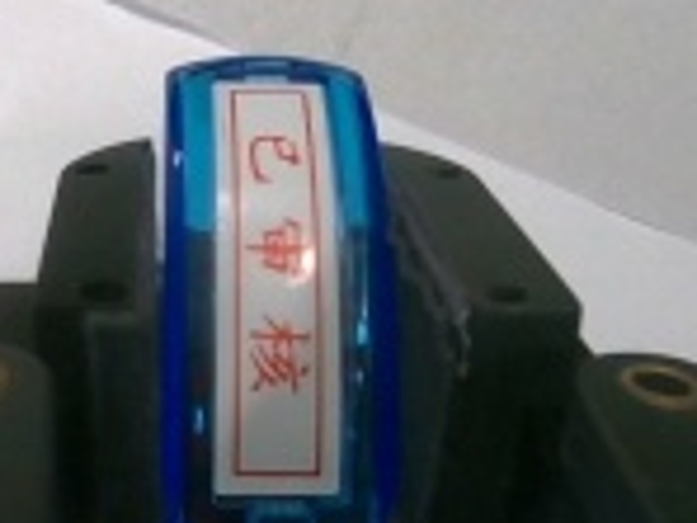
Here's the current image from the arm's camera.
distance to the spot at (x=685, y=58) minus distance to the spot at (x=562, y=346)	90 millimeters
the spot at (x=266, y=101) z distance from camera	106 millimeters
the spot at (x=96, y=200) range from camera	100 millimeters
